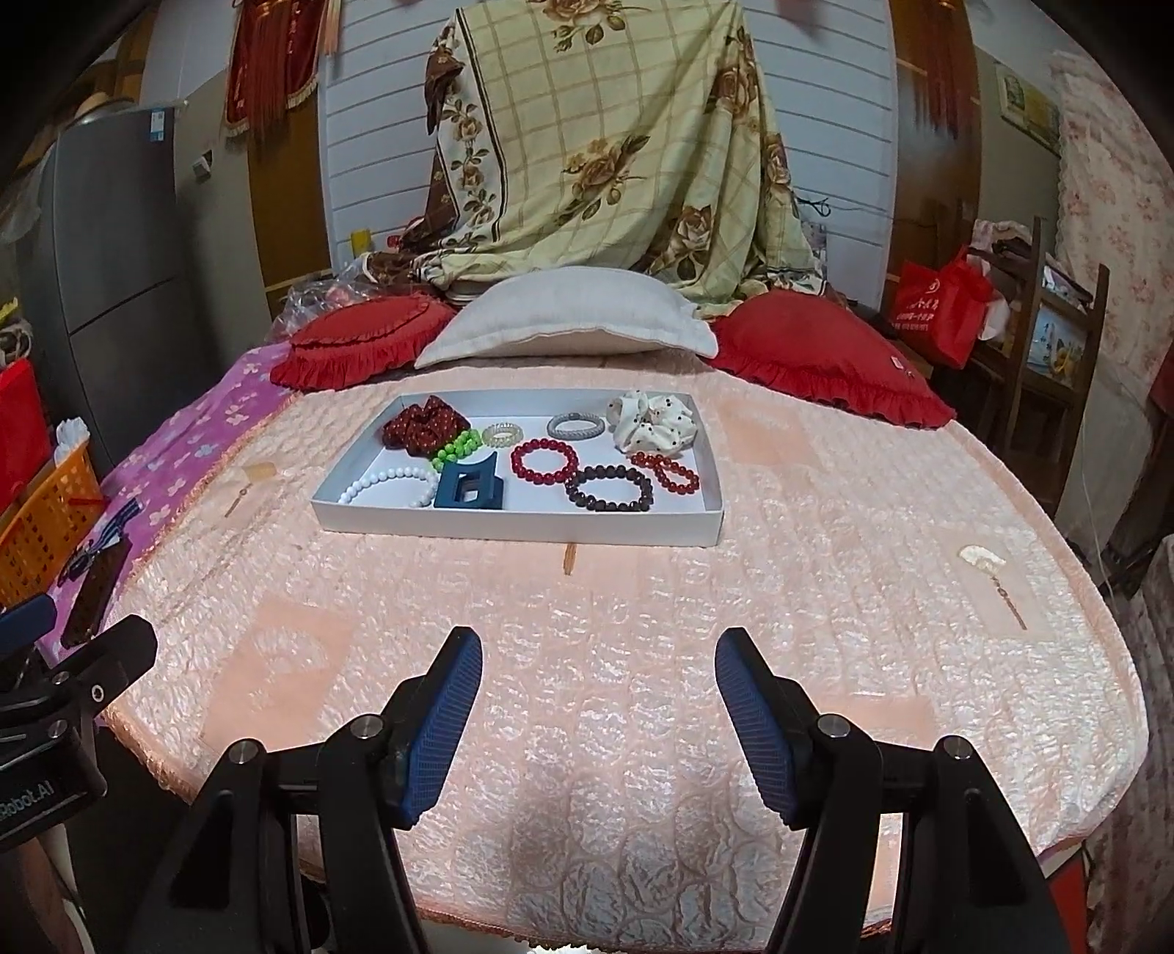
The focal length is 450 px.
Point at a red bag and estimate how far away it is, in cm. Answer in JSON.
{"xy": [943, 305], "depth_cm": 80.6}
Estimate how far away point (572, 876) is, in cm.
16.1
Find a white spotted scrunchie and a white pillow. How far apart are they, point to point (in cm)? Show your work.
White spotted scrunchie: at (654, 423), depth ~ 43.7 cm
White pillow: at (573, 316), depth ~ 56.4 cm
Difference across the image ~ 19.7 cm
Depth difference = 56.4 - 43.7 = 12.7 cm
Straight-line distance = sqrt(difference across the image**2 + depth difference**2) = sqrt(19.7**2 + 12.7**2) = 23.4 cm
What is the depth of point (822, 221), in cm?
95.8
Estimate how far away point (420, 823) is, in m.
0.177
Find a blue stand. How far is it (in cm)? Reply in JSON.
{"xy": [470, 489], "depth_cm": 36.8}
